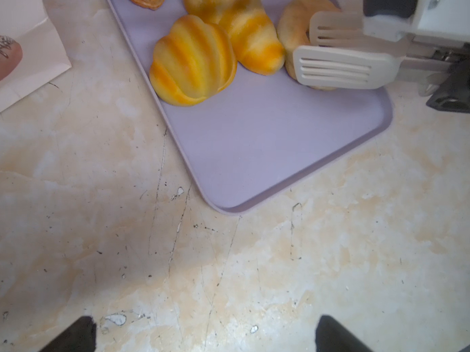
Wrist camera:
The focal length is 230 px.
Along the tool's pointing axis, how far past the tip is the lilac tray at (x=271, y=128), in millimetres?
197
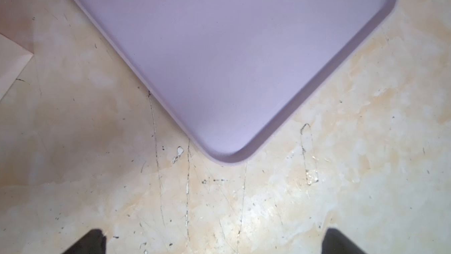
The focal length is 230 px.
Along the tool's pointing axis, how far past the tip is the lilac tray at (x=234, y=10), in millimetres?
179
